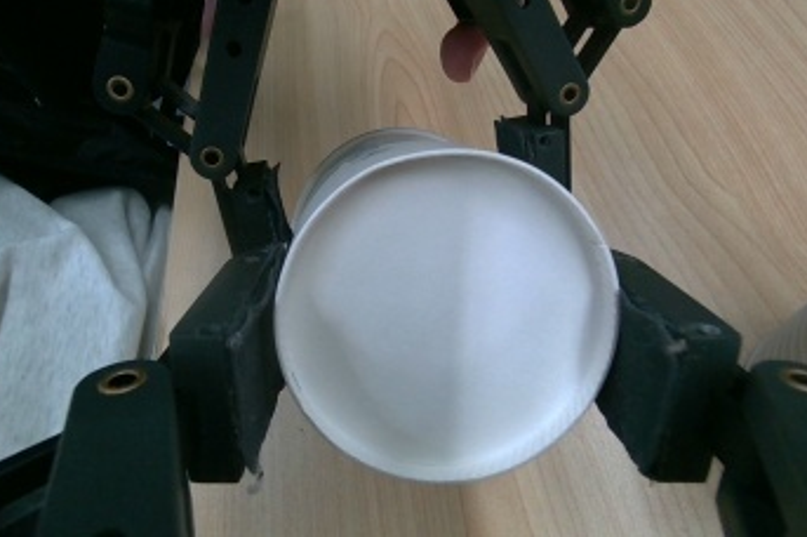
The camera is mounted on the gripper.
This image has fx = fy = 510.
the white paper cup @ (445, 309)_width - 5 cm.
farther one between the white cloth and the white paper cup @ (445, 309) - The white cloth.
